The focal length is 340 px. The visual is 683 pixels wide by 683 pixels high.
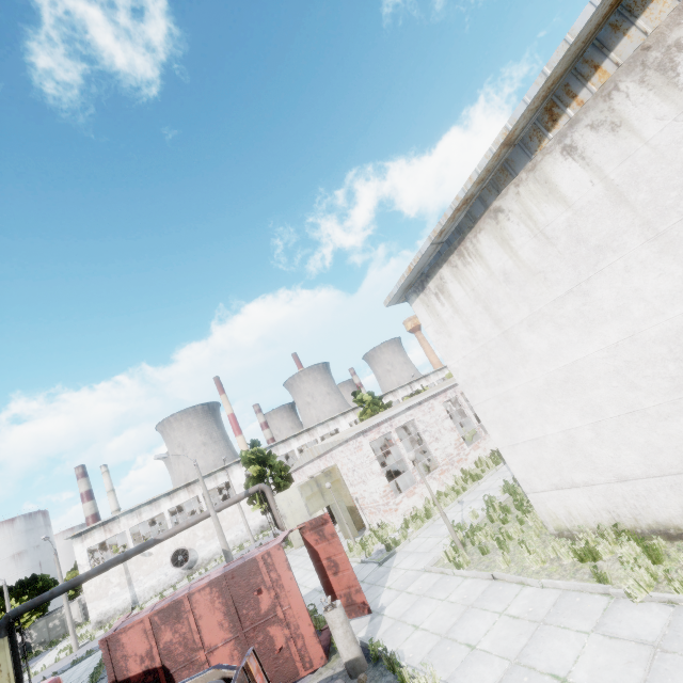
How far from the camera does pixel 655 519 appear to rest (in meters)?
7.07

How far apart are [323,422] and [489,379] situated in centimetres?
4766

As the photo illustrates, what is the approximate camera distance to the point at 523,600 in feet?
24.6

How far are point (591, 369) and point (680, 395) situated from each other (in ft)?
4.63

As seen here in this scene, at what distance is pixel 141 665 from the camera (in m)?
9.17

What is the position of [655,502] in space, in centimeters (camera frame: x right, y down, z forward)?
(644, 329, 700)

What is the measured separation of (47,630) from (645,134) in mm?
73878

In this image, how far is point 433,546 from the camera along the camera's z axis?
12.7 meters

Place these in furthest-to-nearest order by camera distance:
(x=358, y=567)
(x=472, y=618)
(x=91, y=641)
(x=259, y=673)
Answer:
1. (x=91, y=641)
2. (x=358, y=567)
3. (x=472, y=618)
4. (x=259, y=673)

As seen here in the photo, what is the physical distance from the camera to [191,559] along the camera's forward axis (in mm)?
40375

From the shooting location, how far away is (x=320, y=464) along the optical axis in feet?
76.5

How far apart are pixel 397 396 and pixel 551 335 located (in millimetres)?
56524

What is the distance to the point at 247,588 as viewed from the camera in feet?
31.2

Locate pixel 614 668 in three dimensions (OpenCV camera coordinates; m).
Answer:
(4.04, 4.84, 5.05)

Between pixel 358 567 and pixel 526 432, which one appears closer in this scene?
pixel 526 432

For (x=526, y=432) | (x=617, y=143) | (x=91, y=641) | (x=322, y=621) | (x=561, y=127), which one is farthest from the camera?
(x=91, y=641)

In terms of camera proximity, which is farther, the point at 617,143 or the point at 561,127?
the point at 561,127

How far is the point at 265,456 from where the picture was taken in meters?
31.5

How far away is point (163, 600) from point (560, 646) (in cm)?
1077

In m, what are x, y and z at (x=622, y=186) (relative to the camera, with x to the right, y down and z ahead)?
(5.08, -2.80, 6.16)

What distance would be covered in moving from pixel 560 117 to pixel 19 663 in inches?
1384

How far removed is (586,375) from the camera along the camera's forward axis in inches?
293

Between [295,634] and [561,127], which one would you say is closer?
[561,127]
